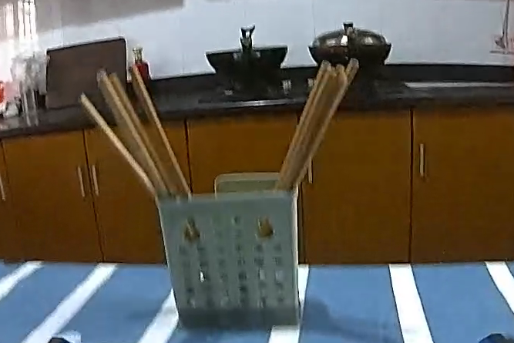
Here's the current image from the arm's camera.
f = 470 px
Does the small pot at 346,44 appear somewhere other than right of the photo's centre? no
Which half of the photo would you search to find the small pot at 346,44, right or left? right
